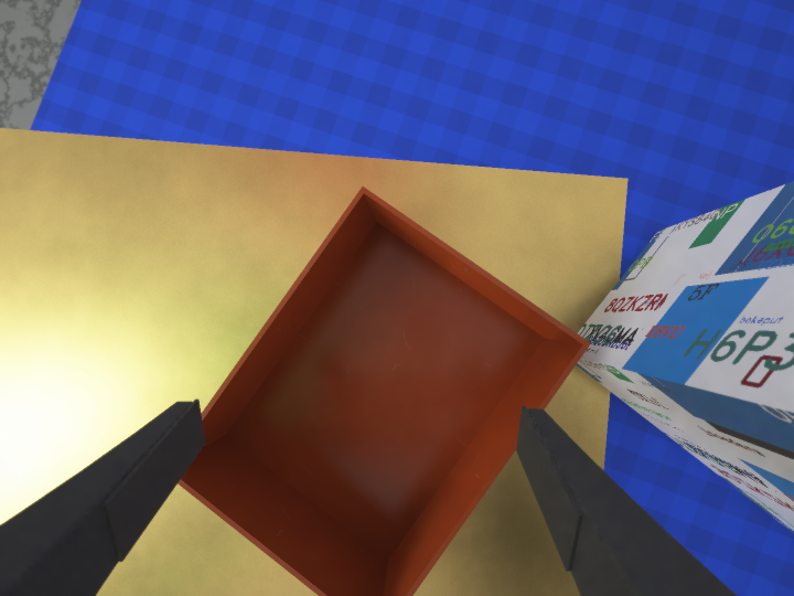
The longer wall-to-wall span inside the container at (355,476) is 13.3 cm.
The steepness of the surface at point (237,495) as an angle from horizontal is 90°.
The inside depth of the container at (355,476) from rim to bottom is 4.7 cm.
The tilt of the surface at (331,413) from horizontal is 0°.
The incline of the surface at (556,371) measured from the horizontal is 89°.
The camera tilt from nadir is 4°.
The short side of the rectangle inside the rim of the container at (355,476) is 10.2 cm.
